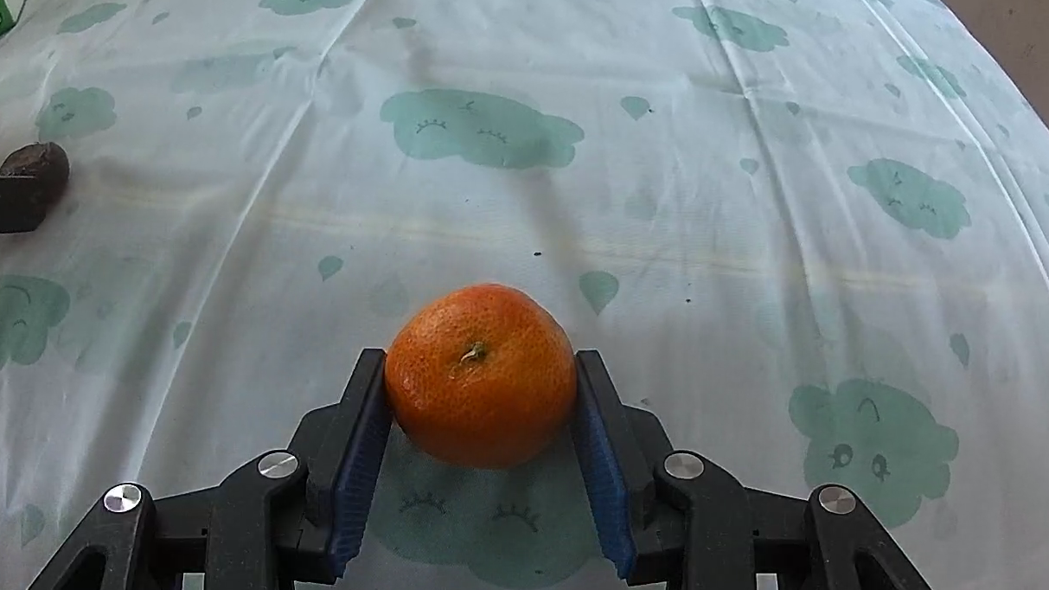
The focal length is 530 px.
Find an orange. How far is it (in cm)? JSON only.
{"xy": [482, 368], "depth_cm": 9.8}
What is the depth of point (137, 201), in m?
0.17
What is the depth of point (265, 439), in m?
0.12
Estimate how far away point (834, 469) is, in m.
0.11
